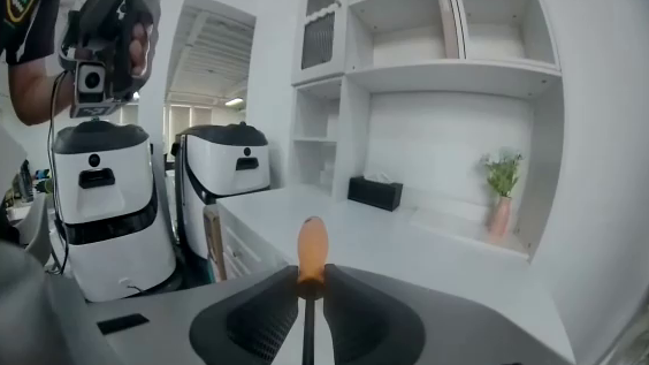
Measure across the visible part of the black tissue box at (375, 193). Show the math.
Physical span ≈ 21.1 cm
Endpoints: (349, 189), (399, 197)
Span in the image = sqrt((399 - 349)^2 + (197 - 189)^2) = 51 px
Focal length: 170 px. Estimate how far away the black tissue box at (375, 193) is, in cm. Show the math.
Distance = focal length * physical span / span in the image = 170 * 21.1 / 51 = 70.3 cm
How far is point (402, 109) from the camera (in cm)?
69.8
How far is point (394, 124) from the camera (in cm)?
73.2
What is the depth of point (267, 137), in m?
1.39
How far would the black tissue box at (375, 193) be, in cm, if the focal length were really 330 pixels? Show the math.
Distance = focal length * physical span / span in the image = 330 * 21.1 / 51 = 136.5 cm
